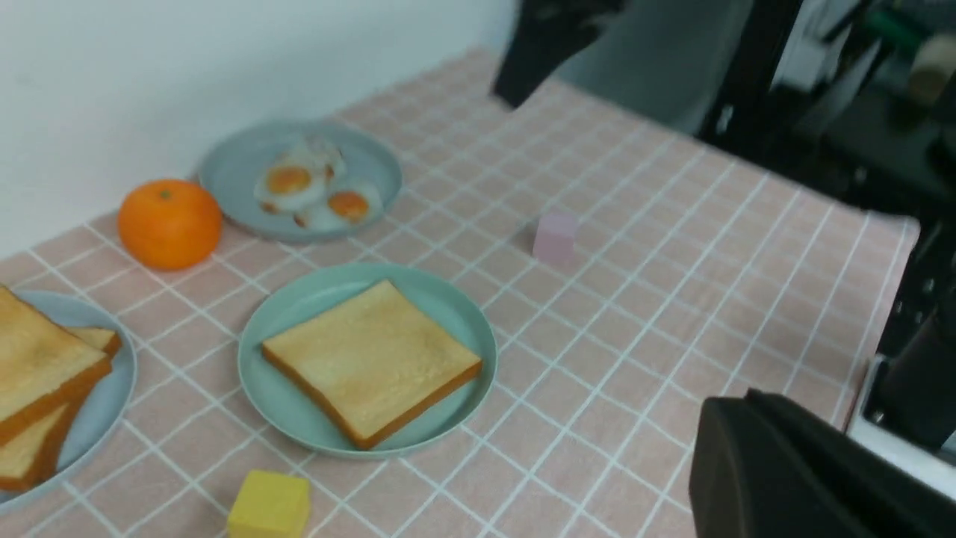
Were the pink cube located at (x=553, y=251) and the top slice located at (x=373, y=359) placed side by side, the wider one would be the top slice.
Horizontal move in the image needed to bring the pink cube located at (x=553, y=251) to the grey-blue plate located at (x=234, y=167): left.
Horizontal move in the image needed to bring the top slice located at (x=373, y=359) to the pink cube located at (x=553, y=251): right.
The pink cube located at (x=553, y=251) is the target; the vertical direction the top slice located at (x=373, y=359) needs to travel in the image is up.
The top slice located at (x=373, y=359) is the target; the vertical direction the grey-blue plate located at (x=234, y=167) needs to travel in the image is down.
